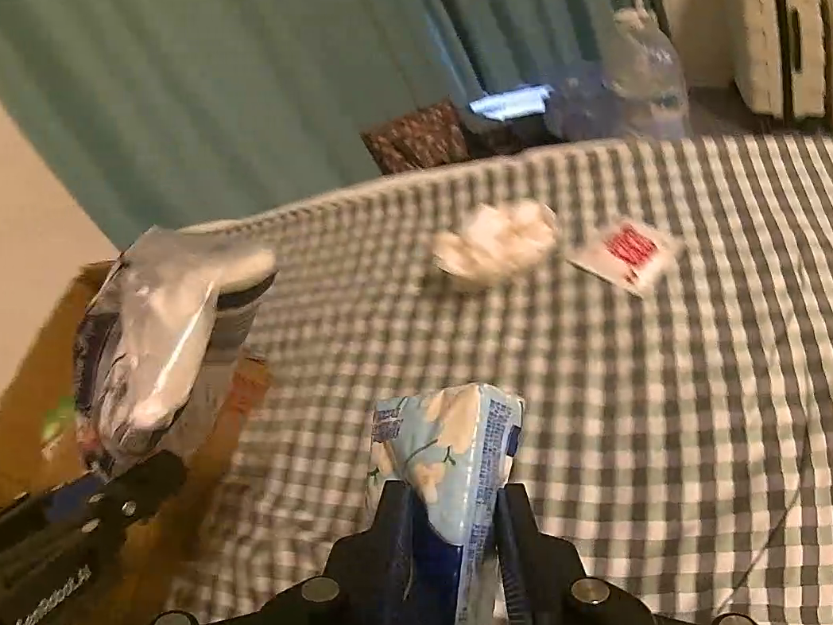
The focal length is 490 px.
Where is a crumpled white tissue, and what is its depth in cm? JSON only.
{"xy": [493, 242], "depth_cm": 30.6}
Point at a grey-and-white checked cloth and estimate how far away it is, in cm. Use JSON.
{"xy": [811, 433], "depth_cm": 18.7}
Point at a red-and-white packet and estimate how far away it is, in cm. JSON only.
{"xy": [629, 254], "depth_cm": 28.8}
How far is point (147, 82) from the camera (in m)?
0.664
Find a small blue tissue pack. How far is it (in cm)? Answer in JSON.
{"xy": [454, 457], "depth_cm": 10.7}
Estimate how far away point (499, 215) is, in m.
0.307
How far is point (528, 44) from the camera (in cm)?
155.8
